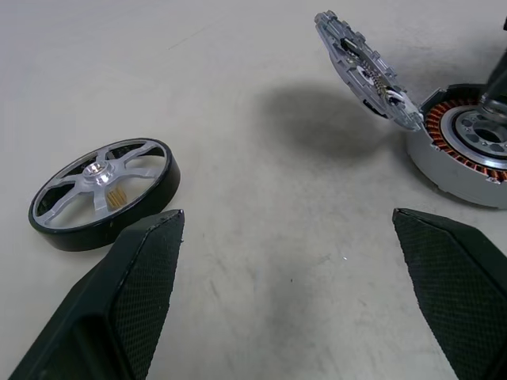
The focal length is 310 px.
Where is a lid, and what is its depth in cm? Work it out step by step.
Pixel: (360, 66)
Opposite edges: (316, 16), (416, 130)
Span in the image = √((416 − 316)² + (130 − 16)²) = 152 px
Real span ≈ 8.7 cm
Depth = focal length × real span ÷ span in the image = 310 × 8.7 ÷ 152 = 17.7 cm
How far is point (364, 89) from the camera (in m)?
0.158
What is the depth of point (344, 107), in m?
0.254
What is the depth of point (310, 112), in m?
0.251
